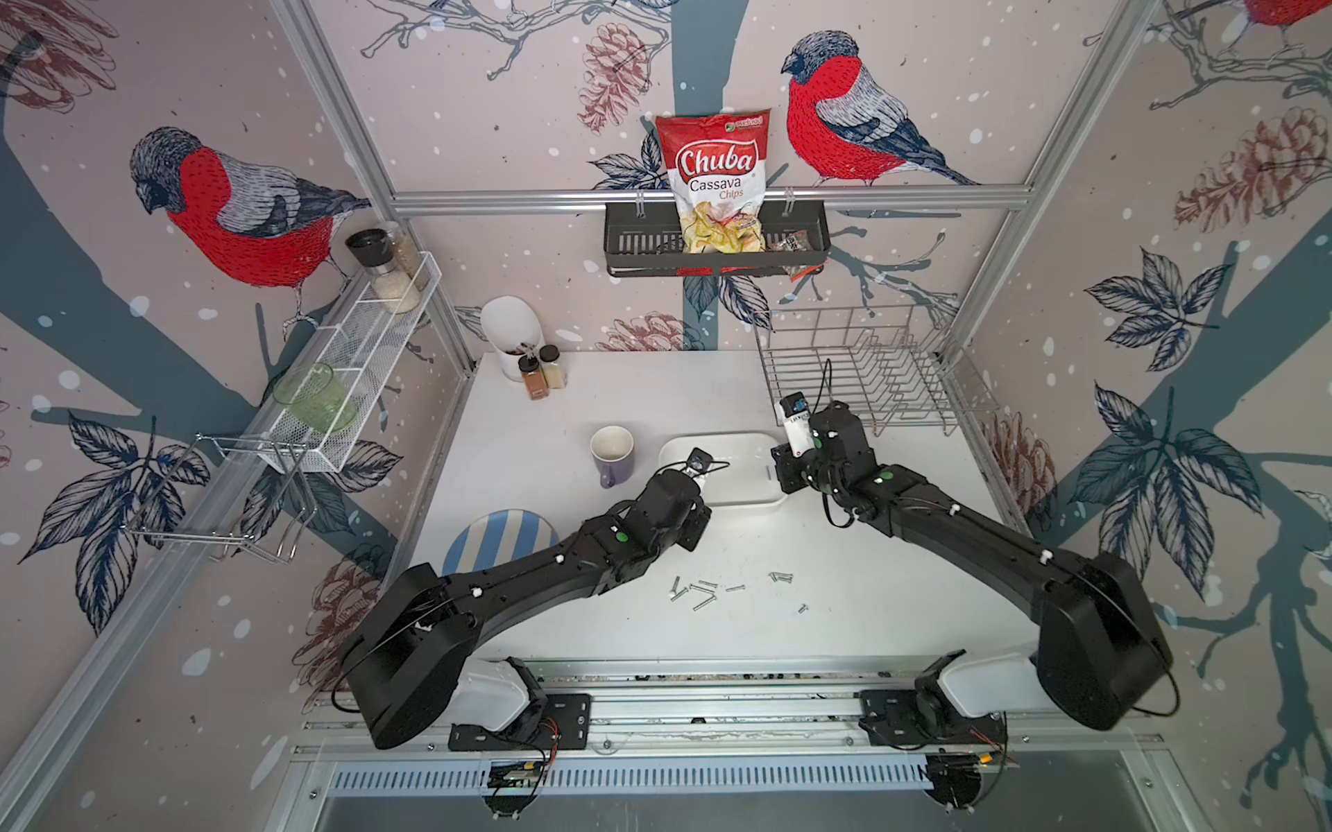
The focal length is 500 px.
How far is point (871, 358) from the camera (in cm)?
114.8
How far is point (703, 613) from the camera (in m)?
0.85
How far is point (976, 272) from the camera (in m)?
1.10
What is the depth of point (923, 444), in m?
1.08
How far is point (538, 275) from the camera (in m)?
1.12
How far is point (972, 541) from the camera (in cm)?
51.6
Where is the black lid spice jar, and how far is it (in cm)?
(374, 249), 79.9 cm
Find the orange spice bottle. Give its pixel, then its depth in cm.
(538, 386), 113.0 cm
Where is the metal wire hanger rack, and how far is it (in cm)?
(254, 495), 68.5 cm
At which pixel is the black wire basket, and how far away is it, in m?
(639, 242), 0.953 m
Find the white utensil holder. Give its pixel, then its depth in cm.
(515, 327), 112.9 cm
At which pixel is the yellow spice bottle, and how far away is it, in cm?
(556, 376), 114.7 cm
